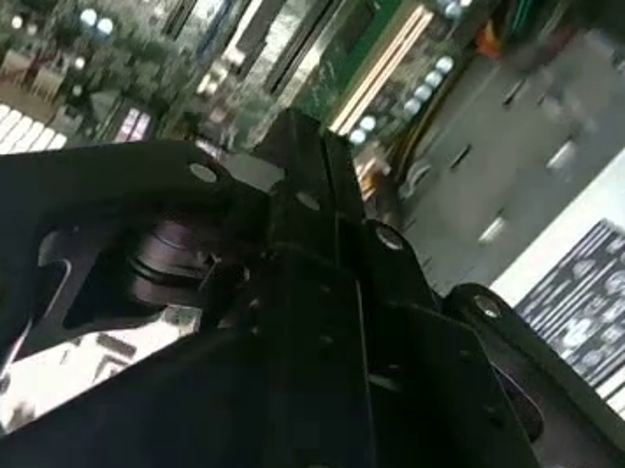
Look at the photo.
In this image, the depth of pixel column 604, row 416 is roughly 4.4 inches.
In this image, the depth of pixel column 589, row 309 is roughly 10.6 inches.
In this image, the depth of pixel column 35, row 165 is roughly 3.7 inches.
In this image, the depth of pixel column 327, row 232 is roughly 4.8 inches.
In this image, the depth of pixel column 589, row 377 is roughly 11.3 inches.
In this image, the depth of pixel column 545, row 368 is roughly 4.6 inches.
